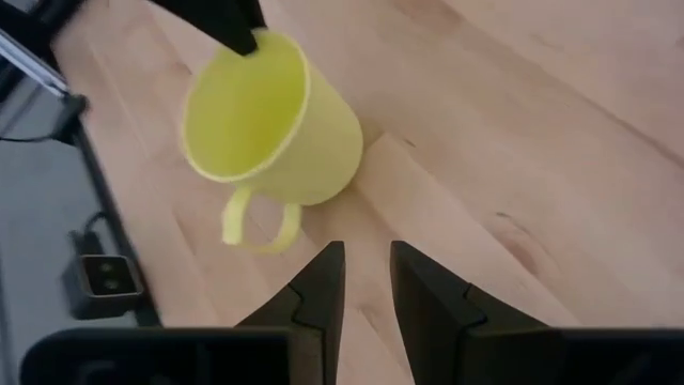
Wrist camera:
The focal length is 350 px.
The mug @ (250, 90) - right of the hand or not? Reply YES or NO.
NO
How far sideways must you move the gripper to be aligned with the handle @ (238, 203)? Tell me briefly.
My estimate is 6.3 cm to the left.
Along the approach axis only, how far from the fingertips to the mug @ (250, 90)? Tell me briefly.
Looks like 12.2 cm.
Forward gap along the approach axis between gripper tips and the handle @ (238, 203)? Tell me briefly.
The handle @ (238, 203) is 7.0 cm ahead.
